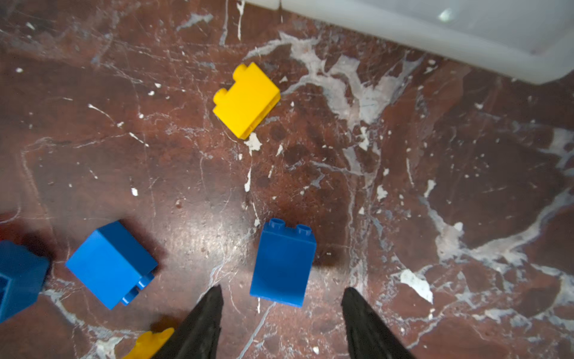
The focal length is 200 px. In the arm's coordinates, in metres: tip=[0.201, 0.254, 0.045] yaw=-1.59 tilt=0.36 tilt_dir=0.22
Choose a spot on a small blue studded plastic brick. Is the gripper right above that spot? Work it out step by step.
Small blue studded plastic brick: at (288, 246)
Going straight down, the gripper lands at: (281, 270)
Error right in the image ≈ 0.004 m
Error up in the image ≈ 0.014 m
Image right, in the arm's axes = (cos(yaw), sin(yaw)) = (cos(-1.59), sin(-1.59)) = (-0.019, -1.000)
Image up, in the arm's axes = (-sin(yaw), cos(yaw)) = (1.000, -0.019)
Move = error right · image right + error up · image up = 0.004 · (-0.019, -1.000) + 0.014 · (1.000, -0.019) = (0.014, -0.004) m
Target = tip + move = (0.201, 0.254) + (0.014, -0.004) = (0.215, 0.250) m
Length of the move = √(0.014² + (-0.004)²) = 0.015 m
Lined up (within 0.02 m)? 0.015 < 0.02, so yes
